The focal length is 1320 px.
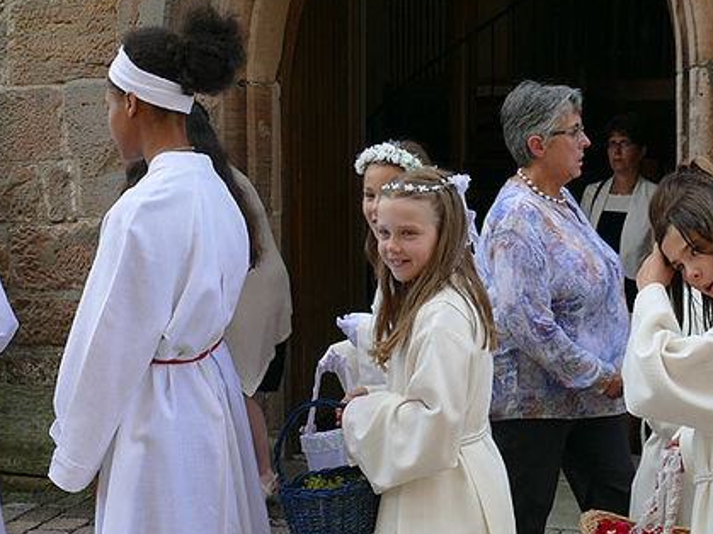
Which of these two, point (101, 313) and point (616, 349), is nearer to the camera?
point (101, 313)

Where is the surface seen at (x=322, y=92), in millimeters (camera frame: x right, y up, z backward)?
(-185, 920, -7055)

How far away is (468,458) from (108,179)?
3.37m

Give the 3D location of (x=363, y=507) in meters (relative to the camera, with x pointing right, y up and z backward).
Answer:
(0.02, -0.54, -2.94)

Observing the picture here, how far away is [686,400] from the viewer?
102 inches

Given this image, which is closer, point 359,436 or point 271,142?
point 359,436

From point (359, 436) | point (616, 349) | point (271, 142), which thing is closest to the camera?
point (359, 436)

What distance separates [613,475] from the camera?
159 inches

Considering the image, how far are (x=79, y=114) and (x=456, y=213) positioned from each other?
332cm

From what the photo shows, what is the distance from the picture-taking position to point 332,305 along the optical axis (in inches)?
280

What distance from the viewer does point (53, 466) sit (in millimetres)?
3011

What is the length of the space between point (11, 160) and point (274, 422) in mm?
1739

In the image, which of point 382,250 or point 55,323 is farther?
point 55,323

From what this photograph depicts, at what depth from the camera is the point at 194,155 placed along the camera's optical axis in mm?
3121

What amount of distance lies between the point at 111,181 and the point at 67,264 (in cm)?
46

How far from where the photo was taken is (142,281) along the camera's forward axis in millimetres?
2943

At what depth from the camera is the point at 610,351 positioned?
12.9ft

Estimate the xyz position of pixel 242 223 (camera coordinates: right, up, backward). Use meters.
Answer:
(-0.28, 0.11, -3.24)

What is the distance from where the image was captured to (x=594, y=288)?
385 centimetres

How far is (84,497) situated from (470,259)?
3392mm

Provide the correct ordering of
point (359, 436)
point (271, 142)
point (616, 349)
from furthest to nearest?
point (271, 142) → point (616, 349) → point (359, 436)

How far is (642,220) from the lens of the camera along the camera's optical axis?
6.44 metres

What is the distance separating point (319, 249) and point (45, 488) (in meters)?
1.91
